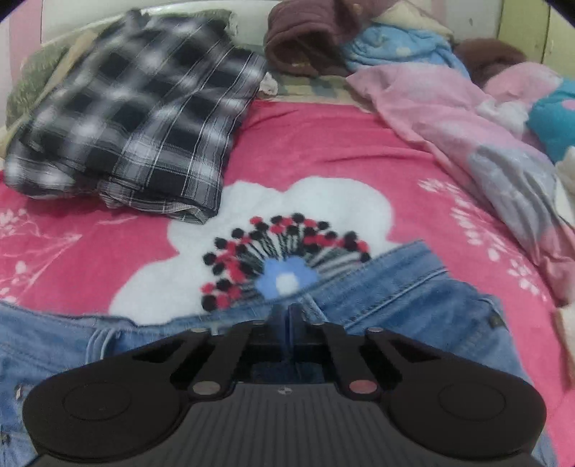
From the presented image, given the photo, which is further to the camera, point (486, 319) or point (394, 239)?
point (394, 239)

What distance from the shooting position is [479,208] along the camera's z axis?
0.247 metres

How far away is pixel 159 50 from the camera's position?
0.211 metres

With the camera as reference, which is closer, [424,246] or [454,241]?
[424,246]

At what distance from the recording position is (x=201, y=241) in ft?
0.646

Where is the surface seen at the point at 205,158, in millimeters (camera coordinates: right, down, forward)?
(-75, -82, 237)

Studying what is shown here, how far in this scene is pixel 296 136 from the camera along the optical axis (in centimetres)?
31.4

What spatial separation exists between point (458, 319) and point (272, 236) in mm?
144

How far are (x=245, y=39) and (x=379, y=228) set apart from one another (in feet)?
1.882

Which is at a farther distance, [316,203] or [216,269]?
[316,203]

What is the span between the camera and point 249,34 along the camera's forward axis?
489 mm

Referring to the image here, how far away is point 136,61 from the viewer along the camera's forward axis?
0.664 feet

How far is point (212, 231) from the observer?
20.6 cm

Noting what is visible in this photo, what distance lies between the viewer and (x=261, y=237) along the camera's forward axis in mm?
202

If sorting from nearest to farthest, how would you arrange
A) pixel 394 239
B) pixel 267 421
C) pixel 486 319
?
pixel 267 421 < pixel 486 319 < pixel 394 239

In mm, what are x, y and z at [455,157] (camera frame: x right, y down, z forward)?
(218, -113, 282)

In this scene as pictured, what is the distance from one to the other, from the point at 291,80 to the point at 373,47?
23.7 centimetres

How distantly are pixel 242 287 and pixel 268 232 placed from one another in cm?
5.2

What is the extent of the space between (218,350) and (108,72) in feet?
0.944

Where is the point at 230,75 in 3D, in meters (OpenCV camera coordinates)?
(-0.065, -0.203, 0.270)

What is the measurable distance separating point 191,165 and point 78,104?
0.139 metres

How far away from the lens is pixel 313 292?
16.3 cm

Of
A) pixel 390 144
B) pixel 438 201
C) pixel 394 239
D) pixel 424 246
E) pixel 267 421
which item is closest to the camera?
pixel 267 421
